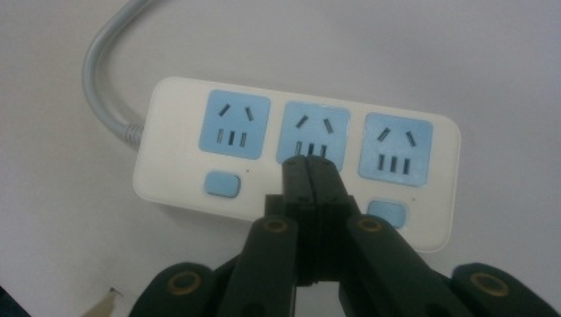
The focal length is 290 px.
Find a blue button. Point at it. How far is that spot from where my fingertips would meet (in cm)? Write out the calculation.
Where the fingertips would meet: at (302, 175), depth: about 11.2 cm
Blue button: at (221, 181), depth: about 14.7 cm
Forward = object depth - fingertip depth = 14.7 - 11.2 = 3.5 cm
Right of the fingertips: about -3.9 cm
Down from the fingertips: about 0.5 cm
Straight-line distance = sqrt(forward^2 + right^2 + down^2) = sqrt(3.5^2 + (-3.9)^2 + 0.5^2) = 5.3 cm
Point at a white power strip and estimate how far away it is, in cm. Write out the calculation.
Location: (225, 130)
Edges: (145, 131), (455, 187)
Size in pixels = sqrt((455 - 145)^2 + (187 - 131)^2) = 315 px
Physical size: about 16.2 cm
Depth = focal length * physical size / size in pixels = 290 * 16.2 / 315 = 14.9 cm
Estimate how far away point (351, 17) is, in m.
0.186
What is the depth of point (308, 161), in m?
0.111
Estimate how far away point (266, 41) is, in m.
0.188
